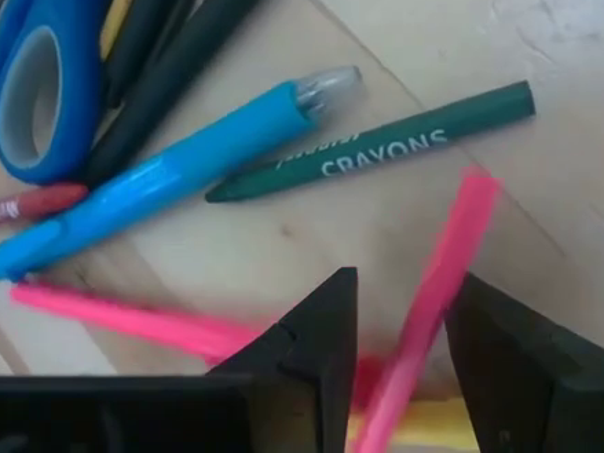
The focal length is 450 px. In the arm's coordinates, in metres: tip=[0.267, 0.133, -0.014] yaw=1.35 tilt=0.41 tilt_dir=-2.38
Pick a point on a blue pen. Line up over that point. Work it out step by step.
Blue pen: at (154, 164)
Where the gripper would land: (407, 279)
Error right in the image ≈ -0.069 m
Error up in the image ≈ 0.029 m
Image right, in the arm's axes = (cos(yaw), sin(yaw)) = (cos(1.35), sin(1.35)) = (0.219, 0.976)
Image up, in the arm's axes = (-sin(yaw), cos(yaw)) = (-0.976, 0.219)
Move = error right × image right + error up × image up = -0.069 × (0.219, 0.976) + 0.029 × (-0.976, 0.219) = (-0.043, -0.061) m
Target = tip + move = (0.267, 0.133) + (-0.043, -0.061) = (0.224, 0.072) m
Distance to move = √((-0.043)² + (-0.061)²) = 0.075 m
Lined up to begin with (within 0.02 m)? 0.075 ≥ 0.02, so no
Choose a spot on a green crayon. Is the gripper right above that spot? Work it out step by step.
Green crayon: at (373, 143)
Where the gripper would land: (407, 279)
Error right in the image ≈ -0.008 m
Error up in the image ≈ 0.034 m
Image right, in the arm's axes = (cos(yaw), sin(yaw)) = (cos(1.35), sin(1.35)) = (0.219, 0.976)
Image up, in the arm's axes = (-sin(yaw), cos(yaw)) = (-0.976, 0.219)
Move = error right × image right + error up × image up = -0.008 × (0.219, 0.976) + 0.034 × (-0.976, 0.219) = (-0.035, 0.000) m
Target = tip + move = (0.267, 0.133) + (-0.035, 0.000) = (0.232, 0.133) m
Distance to move = √((-0.035)² + 0.000²) = 0.035 m
Lined up (within 0.02 m)? 0.035 ≥ 0.02, so no
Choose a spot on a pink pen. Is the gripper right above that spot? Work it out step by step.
Pink pen: at (449, 255)
Where the gripper would land: (407, 279)
Error right in the image ≈ 0.011 m
Error up in the image ≈ 0.010 m
Image right, in the arm's axes = (cos(yaw), sin(yaw)) = (cos(1.35), sin(1.35)) = (0.219, 0.976)
Image up, in the arm's axes = (-sin(yaw), cos(yaw)) = (-0.976, 0.219)
Move = error right × image right + error up × image up = 0.011 × (0.219, 0.976) + 0.010 × (-0.976, 0.219) = (-0.007, 0.013) m
Target = tip + move = (0.267, 0.133) + (-0.007, 0.013) = (0.260, 0.146) m
Distance to move = √((-0.007)² + 0.013²) = 0.015 m
Lined up (within 0.02 m)? 0.015 < 0.02, so yes
